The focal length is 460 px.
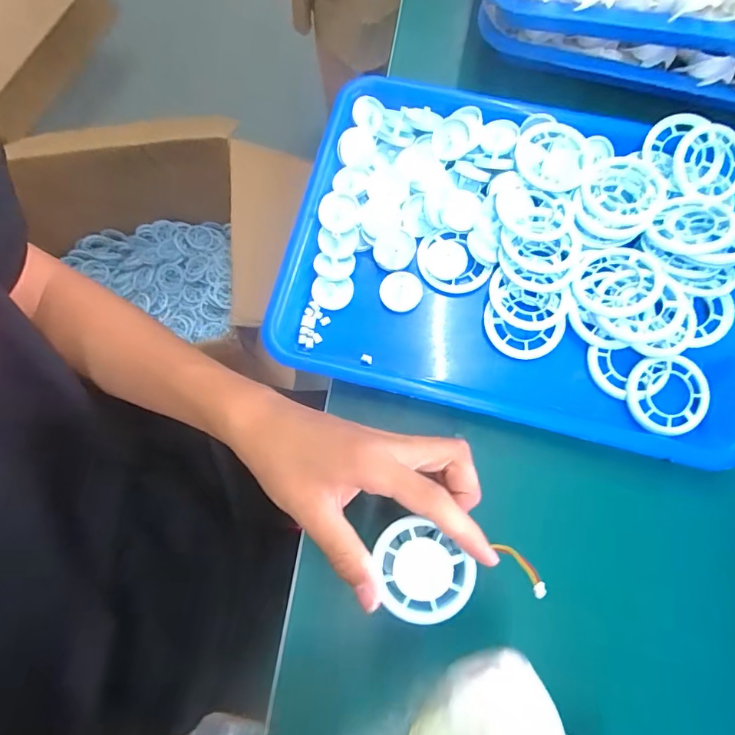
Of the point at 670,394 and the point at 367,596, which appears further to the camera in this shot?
the point at 670,394

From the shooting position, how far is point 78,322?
0.345 metres

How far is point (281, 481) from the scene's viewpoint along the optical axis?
0.265m

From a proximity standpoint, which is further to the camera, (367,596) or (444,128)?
(444,128)

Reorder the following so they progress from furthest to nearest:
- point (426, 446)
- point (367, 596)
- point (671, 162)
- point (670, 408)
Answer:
point (671, 162)
point (670, 408)
point (426, 446)
point (367, 596)

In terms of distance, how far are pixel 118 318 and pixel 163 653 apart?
0.275 meters

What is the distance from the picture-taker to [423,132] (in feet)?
1.205

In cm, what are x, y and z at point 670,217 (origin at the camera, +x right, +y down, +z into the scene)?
(22.7, -11.1, 34.4)

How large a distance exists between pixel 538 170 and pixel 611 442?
20.8 cm

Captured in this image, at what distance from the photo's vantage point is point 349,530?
25.9 cm

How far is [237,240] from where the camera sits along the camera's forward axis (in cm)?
73.4

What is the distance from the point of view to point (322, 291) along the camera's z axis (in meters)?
0.351

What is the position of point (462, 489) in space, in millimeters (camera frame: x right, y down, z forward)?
(57, 73, 272)

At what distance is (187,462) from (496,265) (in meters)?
0.323

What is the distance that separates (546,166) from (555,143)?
0.067 ft

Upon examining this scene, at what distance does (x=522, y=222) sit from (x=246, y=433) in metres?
0.250

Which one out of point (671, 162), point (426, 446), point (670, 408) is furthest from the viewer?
point (671, 162)

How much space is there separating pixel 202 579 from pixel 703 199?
0.512 meters

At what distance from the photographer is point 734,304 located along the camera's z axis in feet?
1.065

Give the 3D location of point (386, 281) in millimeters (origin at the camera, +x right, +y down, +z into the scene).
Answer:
(15, -65, 353)

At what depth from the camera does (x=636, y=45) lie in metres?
0.366

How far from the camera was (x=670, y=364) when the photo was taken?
0.322 meters

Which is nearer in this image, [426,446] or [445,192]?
[426,446]
